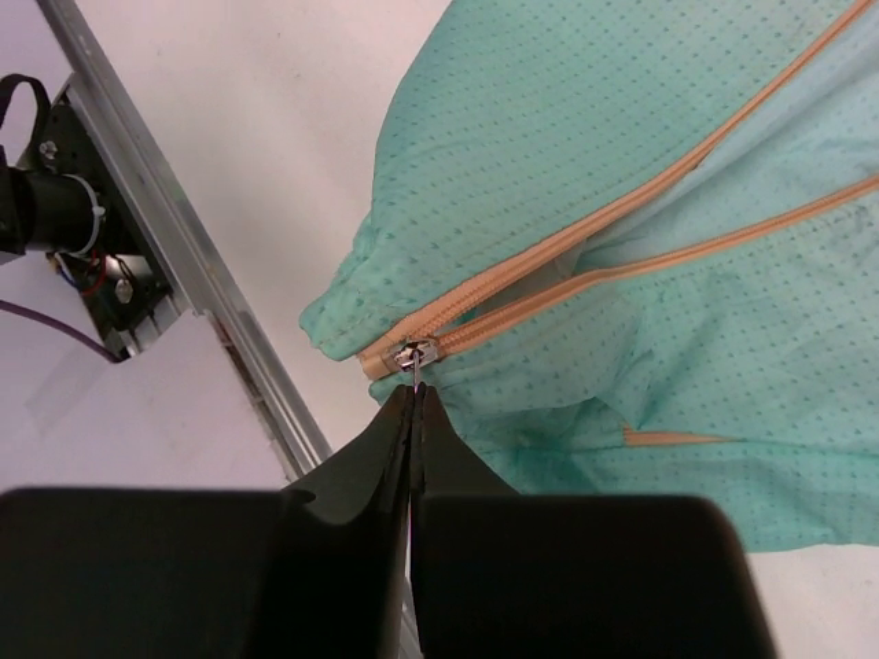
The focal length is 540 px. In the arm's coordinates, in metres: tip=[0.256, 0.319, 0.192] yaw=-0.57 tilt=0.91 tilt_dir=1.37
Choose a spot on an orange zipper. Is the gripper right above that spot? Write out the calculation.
Orange zipper: at (422, 323)
Spot straight below the gripper: (451, 386)
Offset right in the picture: about 0.000 m
Offset up in the picture: about 0.021 m
Picture right, in the arm's axes = (cos(yaw), sin(yaw)) = (cos(-0.57), sin(-0.57)) = (0.842, -0.540)
Picture up, in the arm's axes = (-sin(yaw), cos(yaw)) = (0.540, 0.842)
Move = offset right * picture right + offset up * picture up = 0.000 * (0.842, -0.540) + 0.021 * (0.540, 0.842) = (0.011, 0.018) m
New position = tip + move = (0.256, 0.319) + (0.011, 0.018) = (0.267, 0.337) m
Distance to move = sqrt(0.011^2 + 0.018^2) = 0.021 m
Lined up (within 0.02 m)? 0.021 >= 0.02, so no
